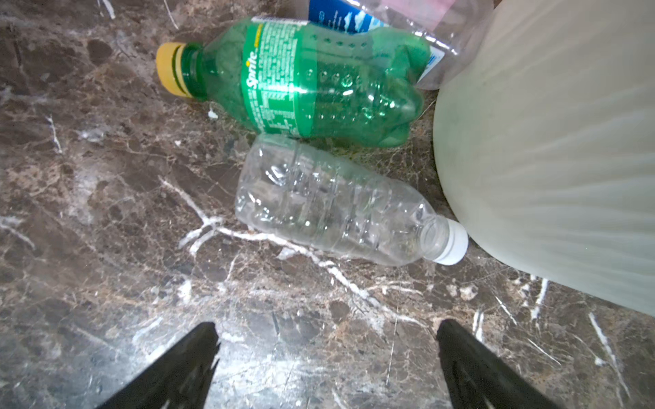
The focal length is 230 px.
Operator: Shift needed to aim at the yellow cap, excluding any forward motion? Report lengths in cm. Round it.
Robot: Left: 9 cm, up: 10 cm.
Operator: How far to go forward till I'm level with the yellow cap? Report lengths in cm. Round it.
Robot: ~10 cm.
Operator: From the fingertips, how would one move along the gripper's axes to arrive at the green bottle? Report lengths in cm. Round it.
Robot: Left: 1 cm, up: 9 cm, forward: 7 cm.
